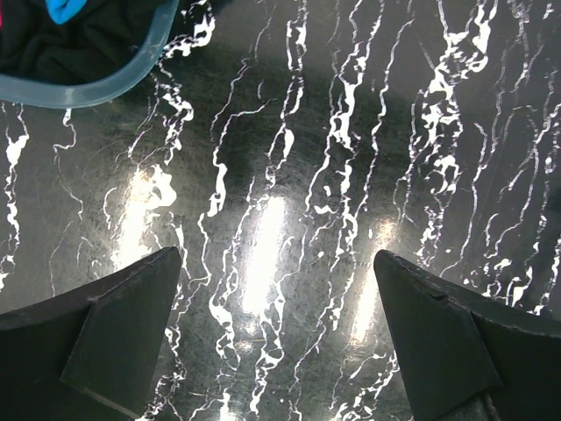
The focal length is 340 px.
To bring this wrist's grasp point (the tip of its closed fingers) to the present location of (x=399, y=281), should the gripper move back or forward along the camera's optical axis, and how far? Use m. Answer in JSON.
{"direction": "back", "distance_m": 0.026}

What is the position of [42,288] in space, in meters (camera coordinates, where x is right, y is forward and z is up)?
(-0.225, 0.318, -0.071)

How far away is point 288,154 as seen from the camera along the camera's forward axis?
34.2 cm

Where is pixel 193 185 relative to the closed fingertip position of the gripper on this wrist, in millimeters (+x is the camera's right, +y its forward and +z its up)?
(-83, 180, 46)

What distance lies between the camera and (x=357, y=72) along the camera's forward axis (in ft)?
1.120

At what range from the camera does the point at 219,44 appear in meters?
0.312

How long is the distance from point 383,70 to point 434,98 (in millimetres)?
65

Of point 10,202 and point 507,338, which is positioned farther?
point 10,202

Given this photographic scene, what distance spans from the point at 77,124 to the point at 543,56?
49.0 centimetres

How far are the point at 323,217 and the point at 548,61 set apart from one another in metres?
0.310

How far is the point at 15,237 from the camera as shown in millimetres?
306

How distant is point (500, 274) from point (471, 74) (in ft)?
0.791

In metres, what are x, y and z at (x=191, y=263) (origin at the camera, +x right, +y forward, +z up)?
(-0.090, 0.341, -0.050)

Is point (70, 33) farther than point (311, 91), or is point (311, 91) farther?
point (311, 91)

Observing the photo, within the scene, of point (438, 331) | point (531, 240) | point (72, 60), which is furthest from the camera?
point (531, 240)

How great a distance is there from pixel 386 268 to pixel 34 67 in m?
0.276

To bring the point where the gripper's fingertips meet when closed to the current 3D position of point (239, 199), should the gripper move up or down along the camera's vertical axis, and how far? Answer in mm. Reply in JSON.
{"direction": "up", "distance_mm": 33}

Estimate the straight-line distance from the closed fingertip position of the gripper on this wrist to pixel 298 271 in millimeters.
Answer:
221

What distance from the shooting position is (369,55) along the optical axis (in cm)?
34.1

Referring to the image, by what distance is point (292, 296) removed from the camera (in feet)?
1.209

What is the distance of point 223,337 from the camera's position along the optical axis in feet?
1.184

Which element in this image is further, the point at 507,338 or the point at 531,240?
the point at 531,240

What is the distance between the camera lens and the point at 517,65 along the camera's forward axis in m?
0.374

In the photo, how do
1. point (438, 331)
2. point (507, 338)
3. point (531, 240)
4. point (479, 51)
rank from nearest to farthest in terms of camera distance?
point (507, 338)
point (438, 331)
point (479, 51)
point (531, 240)

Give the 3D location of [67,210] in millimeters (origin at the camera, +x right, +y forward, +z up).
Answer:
(-197, 311, 3)

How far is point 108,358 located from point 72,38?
0.251 metres

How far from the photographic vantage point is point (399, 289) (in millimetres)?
123
